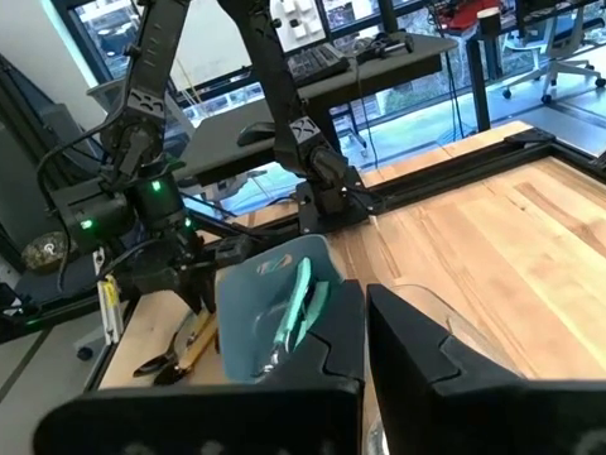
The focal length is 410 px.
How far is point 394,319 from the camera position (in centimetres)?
8.0

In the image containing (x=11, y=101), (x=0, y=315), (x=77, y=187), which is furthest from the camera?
(x=0, y=315)

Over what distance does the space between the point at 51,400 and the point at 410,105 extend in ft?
10.43

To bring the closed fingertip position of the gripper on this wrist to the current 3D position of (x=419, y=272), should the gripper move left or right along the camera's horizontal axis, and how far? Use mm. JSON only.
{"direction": "right", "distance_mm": 130}

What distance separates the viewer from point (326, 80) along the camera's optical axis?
1.04 m

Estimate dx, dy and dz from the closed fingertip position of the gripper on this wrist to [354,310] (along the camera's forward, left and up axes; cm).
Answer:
(-2.5, 0.8, 0.1)

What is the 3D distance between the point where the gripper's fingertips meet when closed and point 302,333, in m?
0.35

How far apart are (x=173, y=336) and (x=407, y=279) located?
1.080 ft

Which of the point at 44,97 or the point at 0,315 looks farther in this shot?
the point at 44,97

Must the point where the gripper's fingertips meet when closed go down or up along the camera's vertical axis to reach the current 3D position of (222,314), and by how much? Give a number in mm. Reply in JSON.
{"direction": "down", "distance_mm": 81}

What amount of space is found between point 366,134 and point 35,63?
2495 millimetres

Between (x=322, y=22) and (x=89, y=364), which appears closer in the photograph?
(x=89, y=364)

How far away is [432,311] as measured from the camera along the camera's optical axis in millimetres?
447

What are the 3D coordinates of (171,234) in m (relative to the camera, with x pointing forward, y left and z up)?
(0.514, 0.160, -0.009)

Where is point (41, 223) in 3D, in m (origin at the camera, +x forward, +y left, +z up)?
(1.903, 1.164, 0.019)

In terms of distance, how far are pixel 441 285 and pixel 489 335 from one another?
0.315 ft

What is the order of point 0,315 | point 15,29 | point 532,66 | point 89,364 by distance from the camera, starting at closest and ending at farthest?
point 0,315, point 89,364, point 15,29, point 532,66

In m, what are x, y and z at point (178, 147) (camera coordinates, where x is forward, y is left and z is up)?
(2.192, 0.645, 0.420)

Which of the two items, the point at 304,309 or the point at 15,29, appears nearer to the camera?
the point at 304,309

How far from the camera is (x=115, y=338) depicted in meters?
0.63

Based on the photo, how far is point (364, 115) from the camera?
346.3 centimetres

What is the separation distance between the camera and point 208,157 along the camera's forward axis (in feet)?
3.64

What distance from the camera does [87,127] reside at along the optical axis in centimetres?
326.7

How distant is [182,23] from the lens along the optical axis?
0.48m

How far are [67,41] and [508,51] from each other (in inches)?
136.41

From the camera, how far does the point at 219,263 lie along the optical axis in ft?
1.72

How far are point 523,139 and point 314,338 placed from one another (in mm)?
731
